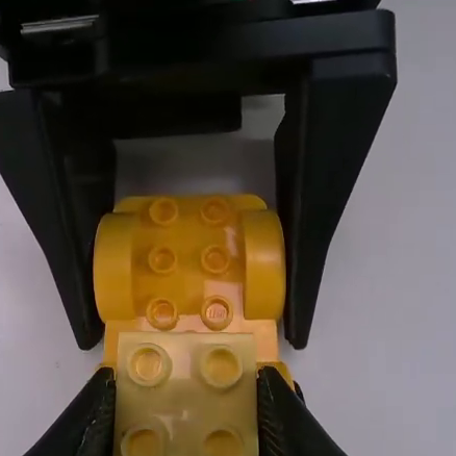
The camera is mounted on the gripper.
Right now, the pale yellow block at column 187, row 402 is 0.4cm from the gripper tips.
